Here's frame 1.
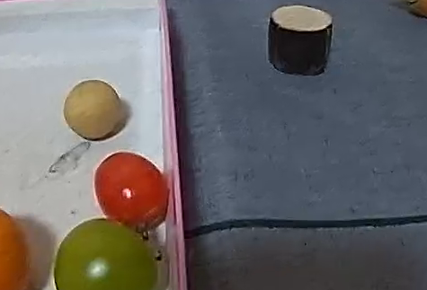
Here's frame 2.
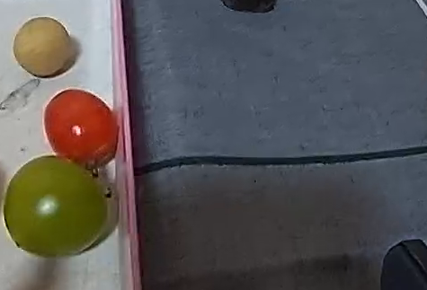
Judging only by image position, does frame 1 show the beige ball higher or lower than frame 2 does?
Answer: Lower
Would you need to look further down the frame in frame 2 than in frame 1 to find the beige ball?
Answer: No
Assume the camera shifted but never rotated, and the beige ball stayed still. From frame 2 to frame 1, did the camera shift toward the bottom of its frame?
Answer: No
